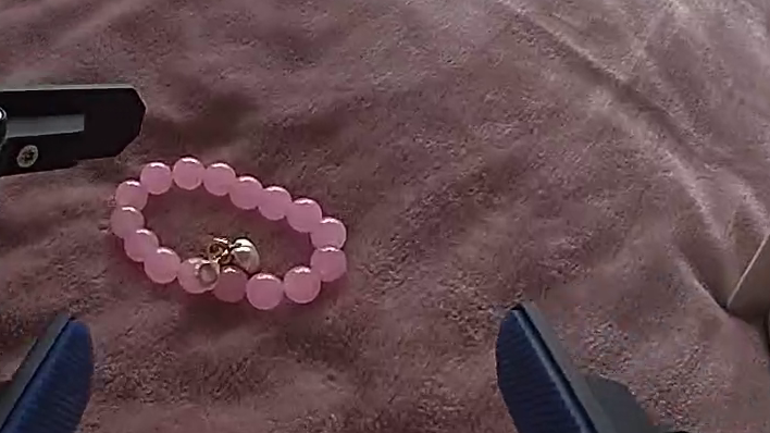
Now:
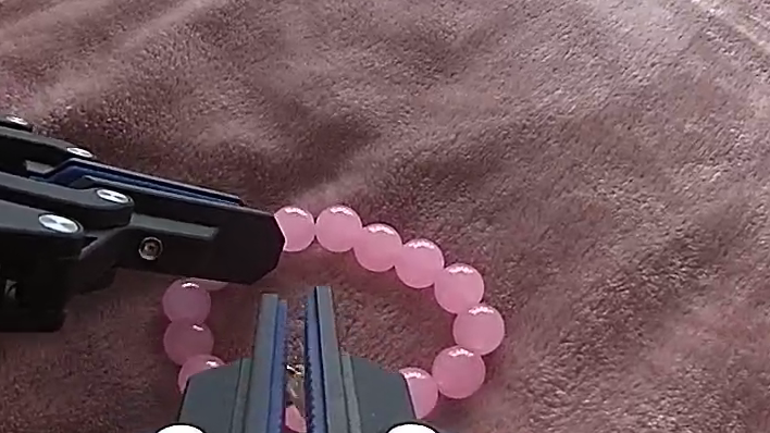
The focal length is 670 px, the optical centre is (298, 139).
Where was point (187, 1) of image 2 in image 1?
[107, 8]
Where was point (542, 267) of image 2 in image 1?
[375, 191]
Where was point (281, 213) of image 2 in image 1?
[178, 161]
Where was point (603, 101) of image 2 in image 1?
[422, 79]
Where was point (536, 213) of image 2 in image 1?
[371, 157]
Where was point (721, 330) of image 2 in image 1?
[509, 232]
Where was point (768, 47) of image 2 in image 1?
[563, 36]
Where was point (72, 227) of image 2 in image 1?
moved
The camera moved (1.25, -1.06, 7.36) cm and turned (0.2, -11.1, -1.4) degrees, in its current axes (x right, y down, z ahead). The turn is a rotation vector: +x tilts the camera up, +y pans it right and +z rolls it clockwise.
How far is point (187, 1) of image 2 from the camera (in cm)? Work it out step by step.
Match in image 1: (107, 8)
Lens distortion: too large to triangulate
Estimated depth ≈ 24.3 cm
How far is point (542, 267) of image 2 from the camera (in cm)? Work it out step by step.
Match in image 1: (375, 191)
Lens distortion: too large to triangulate
Estimated depth ≈ 15.7 cm
